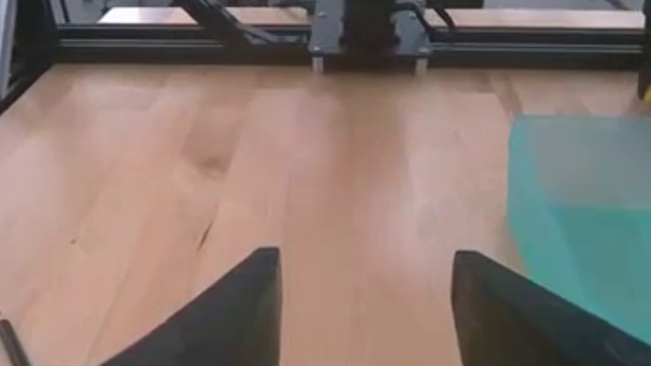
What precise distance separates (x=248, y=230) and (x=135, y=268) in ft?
0.26

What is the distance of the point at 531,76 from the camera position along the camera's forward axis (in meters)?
0.61

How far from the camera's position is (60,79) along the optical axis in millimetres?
611

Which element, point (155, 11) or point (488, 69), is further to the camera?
point (155, 11)

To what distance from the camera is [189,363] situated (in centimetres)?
6.3

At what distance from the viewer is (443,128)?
1.718 feet

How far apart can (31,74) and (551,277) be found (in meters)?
0.55

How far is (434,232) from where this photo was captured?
1.323ft

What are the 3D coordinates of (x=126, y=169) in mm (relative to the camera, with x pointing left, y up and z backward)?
(161, 11, -467)

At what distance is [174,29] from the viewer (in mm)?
655

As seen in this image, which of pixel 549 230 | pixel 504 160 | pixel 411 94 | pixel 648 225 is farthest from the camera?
pixel 411 94

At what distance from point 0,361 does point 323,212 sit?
0.22 metres

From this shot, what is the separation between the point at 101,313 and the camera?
0.34 meters

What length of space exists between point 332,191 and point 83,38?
38.5cm

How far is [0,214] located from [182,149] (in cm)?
14.7

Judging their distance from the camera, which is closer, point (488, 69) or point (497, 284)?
point (497, 284)

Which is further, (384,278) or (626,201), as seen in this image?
(626,201)

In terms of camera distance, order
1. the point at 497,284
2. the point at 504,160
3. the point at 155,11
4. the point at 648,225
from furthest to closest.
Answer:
the point at 155,11, the point at 504,160, the point at 648,225, the point at 497,284

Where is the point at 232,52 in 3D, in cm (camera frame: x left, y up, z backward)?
(10.2, 14.0, -63.2)

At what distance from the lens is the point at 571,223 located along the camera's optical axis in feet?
1.34

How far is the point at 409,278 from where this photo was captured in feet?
1.20

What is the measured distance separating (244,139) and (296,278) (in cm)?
18.1

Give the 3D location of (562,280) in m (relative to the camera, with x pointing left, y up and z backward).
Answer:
(-0.122, -0.050, -0.303)
